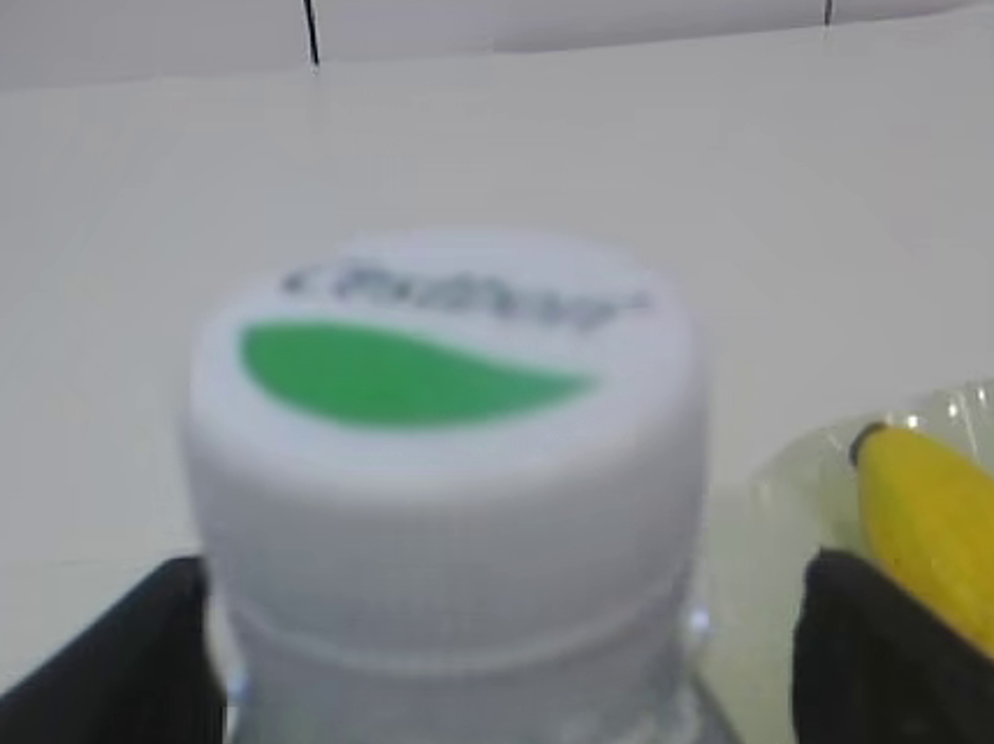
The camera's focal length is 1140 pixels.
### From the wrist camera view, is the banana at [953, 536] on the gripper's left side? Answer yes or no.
no

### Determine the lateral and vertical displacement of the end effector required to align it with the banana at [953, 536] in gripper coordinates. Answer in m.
right: 0.095 and down: 0.054

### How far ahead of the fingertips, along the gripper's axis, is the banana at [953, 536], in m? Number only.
0.109

